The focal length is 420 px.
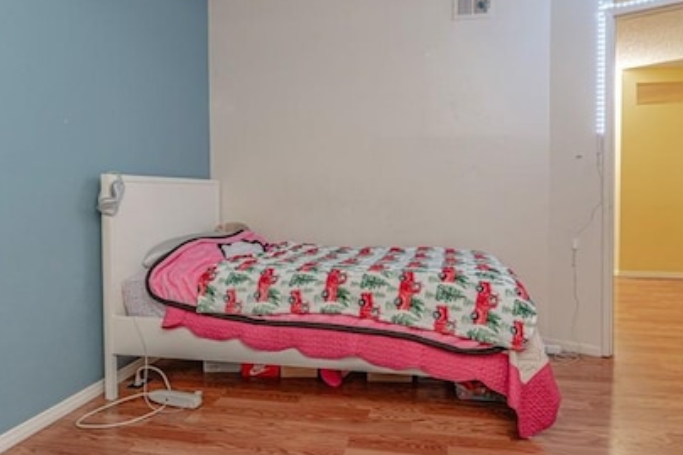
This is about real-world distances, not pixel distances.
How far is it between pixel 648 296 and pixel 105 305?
14.1 feet

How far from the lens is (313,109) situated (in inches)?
116

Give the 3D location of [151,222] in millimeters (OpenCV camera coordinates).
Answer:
(-1002, -39, 2336)

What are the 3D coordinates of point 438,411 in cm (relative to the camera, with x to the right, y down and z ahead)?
(44, 82, 194)

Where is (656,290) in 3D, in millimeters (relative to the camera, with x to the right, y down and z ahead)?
(3089, 598, 3993)

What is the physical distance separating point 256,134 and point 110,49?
1.07 metres

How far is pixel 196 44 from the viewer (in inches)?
115

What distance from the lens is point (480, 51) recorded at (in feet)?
8.68

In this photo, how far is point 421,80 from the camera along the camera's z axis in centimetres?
277

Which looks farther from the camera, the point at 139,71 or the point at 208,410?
the point at 139,71

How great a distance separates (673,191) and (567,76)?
120 inches

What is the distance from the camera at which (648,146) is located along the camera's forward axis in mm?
4467

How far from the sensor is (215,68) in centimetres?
307

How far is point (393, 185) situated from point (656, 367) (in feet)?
6.06

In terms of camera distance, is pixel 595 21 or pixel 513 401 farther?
pixel 595 21

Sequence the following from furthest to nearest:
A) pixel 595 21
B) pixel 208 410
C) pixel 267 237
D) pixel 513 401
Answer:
pixel 267 237
pixel 595 21
pixel 208 410
pixel 513 401

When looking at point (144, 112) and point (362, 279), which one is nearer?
point (362, 279)

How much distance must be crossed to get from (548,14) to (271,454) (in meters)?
2.82

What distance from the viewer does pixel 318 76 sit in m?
2.92

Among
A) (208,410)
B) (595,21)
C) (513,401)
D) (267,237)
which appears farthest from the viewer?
(267,237)

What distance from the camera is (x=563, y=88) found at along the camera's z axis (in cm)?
250

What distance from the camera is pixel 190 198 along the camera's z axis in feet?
8.91

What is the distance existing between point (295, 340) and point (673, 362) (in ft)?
7.04
